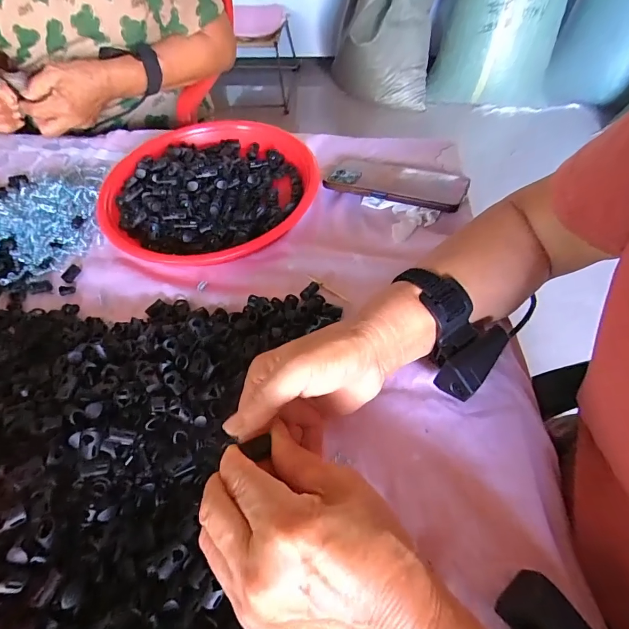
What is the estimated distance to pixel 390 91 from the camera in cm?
146.9

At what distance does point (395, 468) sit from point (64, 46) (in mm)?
748

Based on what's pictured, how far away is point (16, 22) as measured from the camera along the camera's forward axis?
584mm

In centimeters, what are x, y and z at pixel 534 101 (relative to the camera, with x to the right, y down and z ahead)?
(82.6, -80.0, 143.7)

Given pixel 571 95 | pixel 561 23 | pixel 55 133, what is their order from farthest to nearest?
1. pixel 571 95
2. pixel 561 23
3. pixel 55 133

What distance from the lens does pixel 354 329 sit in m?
0.262

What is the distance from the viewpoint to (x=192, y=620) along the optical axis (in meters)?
0.227

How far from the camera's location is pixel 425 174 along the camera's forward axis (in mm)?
469

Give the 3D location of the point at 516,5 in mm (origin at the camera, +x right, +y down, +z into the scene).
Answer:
(630, -963, 1191)

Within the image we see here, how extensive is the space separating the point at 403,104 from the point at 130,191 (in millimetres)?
1358

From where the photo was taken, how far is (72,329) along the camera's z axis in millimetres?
369

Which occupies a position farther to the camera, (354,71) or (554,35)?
(354,71)

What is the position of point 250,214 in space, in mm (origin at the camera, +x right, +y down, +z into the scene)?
(-71, -111, 425)

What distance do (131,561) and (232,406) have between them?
0.118 meters

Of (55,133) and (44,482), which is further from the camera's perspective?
(55,133)

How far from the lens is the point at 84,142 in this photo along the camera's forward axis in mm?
563

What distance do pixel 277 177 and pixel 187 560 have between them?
40.9 cm

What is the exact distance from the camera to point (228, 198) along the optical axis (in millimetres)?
441

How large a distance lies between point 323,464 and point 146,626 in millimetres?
140

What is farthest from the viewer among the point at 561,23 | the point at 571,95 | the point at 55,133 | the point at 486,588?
the point at 571,95

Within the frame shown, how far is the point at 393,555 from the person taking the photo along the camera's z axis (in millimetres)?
183

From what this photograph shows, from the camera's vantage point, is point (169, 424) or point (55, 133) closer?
point (169, 424)

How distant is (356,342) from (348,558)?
0.404 feet
